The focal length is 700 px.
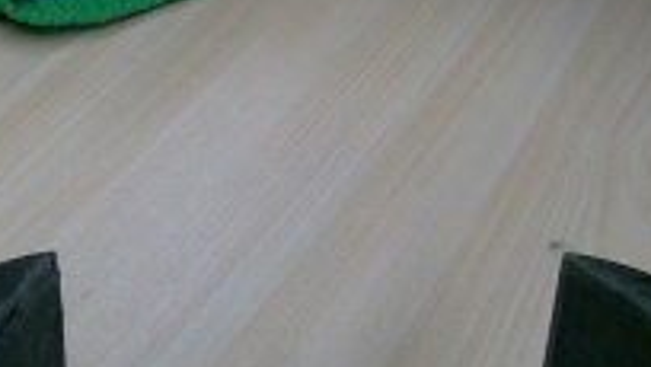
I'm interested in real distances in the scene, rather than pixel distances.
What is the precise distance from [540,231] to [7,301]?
0.142m

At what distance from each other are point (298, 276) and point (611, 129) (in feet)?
0.347

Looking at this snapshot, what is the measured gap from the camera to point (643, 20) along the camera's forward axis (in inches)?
9.61

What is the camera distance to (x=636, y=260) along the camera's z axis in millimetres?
183

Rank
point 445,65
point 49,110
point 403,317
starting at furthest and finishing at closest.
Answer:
point 445,65 > point 49,110 > point 403,317

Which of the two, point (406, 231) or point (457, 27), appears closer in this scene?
point (406, 231)

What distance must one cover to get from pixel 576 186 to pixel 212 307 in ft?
0.342

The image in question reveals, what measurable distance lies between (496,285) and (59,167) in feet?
0.371

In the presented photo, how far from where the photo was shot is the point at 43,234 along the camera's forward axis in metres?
0.160

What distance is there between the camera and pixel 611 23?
24.0 cm

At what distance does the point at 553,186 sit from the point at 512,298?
39 millimetres

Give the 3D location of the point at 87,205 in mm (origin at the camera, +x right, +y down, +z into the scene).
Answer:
(-59, 5, 167)

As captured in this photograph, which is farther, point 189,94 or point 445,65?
point 445,65

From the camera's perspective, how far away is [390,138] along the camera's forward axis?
195mm

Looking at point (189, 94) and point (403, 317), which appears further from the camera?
point (189, 94)

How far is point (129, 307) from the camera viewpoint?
152mm

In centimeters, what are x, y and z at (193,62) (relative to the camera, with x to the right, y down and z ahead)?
(-3.9, -3.5, 20.2)

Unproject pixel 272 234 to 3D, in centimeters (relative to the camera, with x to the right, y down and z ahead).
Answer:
(-1.3, 1.3, 17.0)

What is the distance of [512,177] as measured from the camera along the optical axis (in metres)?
0.194

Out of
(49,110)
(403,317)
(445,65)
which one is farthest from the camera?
(445,65)

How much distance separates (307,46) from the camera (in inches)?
8.41

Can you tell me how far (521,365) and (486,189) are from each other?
0.050 meters

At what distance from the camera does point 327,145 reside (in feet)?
0.626
